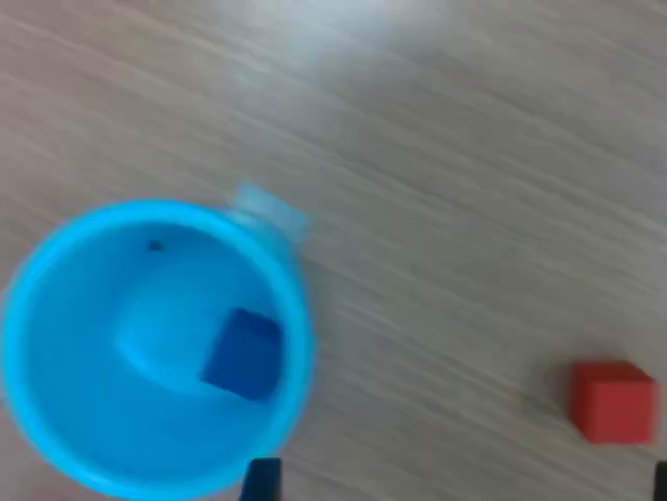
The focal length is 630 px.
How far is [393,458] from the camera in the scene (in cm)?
28.3

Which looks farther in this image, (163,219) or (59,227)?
(59,227)

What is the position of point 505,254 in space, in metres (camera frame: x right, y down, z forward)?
(0.072, 0.001, 0.265)

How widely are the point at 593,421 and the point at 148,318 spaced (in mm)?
184

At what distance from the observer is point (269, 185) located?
0.27m

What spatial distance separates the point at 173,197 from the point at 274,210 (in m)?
0.04

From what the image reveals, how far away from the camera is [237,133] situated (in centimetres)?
26.4

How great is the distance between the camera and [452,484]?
11.15 inches

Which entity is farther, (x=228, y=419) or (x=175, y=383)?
(x=175, y=383)

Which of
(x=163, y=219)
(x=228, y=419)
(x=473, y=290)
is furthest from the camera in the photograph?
(x=473, y=290)

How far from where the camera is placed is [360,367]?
0.28 meters

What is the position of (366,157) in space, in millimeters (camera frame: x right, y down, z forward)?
(14, -39, 262)

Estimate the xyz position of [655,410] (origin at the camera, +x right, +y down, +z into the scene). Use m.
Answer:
(0.123, 0.060, 0.246)

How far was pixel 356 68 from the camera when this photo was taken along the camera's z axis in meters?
0.26

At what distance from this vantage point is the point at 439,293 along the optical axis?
0.27 meters

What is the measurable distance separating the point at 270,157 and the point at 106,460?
130 millimetres

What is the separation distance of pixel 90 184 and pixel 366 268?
4.80 inches

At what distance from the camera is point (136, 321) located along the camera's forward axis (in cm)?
27.1

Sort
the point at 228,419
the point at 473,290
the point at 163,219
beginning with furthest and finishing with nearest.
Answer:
the point at 473,290, the point at 228,419, the point at 163,219

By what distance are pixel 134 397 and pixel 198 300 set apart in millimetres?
46

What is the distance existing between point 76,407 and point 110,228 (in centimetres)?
7.4

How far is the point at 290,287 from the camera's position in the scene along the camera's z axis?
7.75 inches

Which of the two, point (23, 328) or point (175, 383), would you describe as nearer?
point (23, 328)
